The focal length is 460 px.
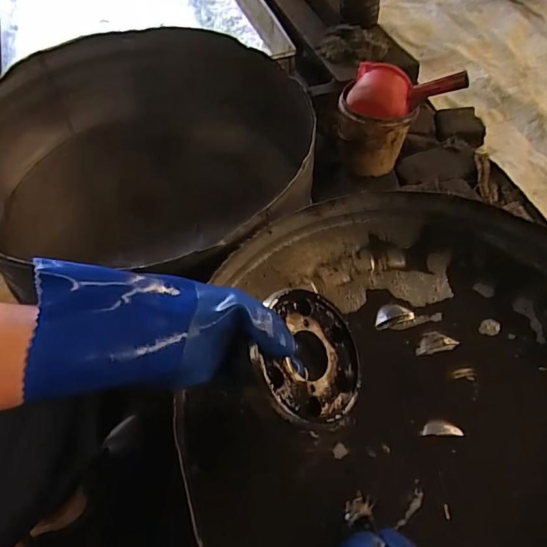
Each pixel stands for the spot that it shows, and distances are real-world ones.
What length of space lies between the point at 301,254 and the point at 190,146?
480mm

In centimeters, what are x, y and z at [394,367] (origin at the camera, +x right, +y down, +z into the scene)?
(14.5, 11.3, 54.5)

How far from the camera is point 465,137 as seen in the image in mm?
1221

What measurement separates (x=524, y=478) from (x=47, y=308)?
0.49 m

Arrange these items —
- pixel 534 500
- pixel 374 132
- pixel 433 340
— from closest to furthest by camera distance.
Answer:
1. pixel 534 500
2. pixel 433 340
3. pixel 374 132

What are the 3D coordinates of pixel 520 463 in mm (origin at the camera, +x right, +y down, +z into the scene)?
(262, 201, 483)

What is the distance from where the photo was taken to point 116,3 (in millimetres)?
1607

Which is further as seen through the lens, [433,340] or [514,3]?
[514,3]

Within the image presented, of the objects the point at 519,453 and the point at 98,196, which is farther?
the point at 98,196

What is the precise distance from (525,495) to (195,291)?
0.40 metres

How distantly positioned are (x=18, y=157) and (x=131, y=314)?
0.72 meters

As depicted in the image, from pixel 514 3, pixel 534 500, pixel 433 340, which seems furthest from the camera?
pixel 514 3

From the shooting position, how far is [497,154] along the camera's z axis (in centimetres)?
123.1

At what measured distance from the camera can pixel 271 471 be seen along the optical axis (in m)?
0.51

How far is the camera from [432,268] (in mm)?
636

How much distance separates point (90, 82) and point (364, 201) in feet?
2.15

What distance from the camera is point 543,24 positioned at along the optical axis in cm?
161.8

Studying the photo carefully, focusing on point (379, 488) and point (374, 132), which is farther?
point (374, 132)

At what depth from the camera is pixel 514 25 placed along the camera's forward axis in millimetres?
1586

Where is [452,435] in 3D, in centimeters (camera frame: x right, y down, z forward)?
(19.6, 17.9, 50.0)

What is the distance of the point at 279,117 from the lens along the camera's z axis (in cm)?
91.9

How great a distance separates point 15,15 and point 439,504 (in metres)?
1.76

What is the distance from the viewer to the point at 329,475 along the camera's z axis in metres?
0.49
